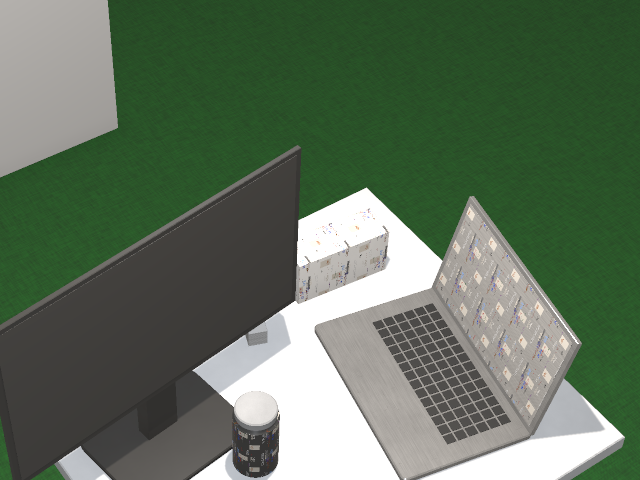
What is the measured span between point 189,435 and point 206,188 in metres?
1.523

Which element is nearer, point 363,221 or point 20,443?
point 20,443

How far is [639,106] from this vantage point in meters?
3.956

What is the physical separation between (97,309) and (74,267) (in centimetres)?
159.5

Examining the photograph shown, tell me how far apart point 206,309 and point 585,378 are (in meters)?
1.439

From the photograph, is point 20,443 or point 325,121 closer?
point 20,443

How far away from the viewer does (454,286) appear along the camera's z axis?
237.6 cm

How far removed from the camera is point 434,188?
12.147ft

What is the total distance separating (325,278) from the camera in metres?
2.407

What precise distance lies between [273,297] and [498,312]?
0.356 meters

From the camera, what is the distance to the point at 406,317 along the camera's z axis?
7.839 feet

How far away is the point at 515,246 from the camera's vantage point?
3.571 meters

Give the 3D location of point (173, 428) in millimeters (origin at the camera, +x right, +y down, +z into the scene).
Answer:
(-223, 287, 2219)

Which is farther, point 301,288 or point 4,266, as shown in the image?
point 4,266

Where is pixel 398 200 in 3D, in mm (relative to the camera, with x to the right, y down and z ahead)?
(197, -99, 3667)

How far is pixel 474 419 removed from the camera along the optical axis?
88.54 inches

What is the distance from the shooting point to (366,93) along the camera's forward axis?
3950 millimetres
